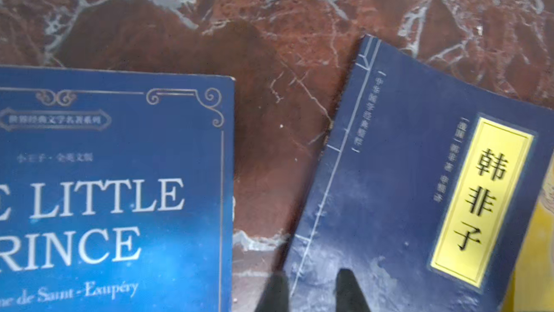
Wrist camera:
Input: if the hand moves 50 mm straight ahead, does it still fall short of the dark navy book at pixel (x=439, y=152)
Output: Yes
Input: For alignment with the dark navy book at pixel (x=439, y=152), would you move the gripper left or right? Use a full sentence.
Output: The lateral correction needed for the dark navy book at pixel (x=439, y=152) is to the right.
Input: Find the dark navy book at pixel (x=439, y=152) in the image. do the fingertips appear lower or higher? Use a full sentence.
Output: In the image, the fingertips appear lower than the dark navy book at pixel (x=439, y=152).
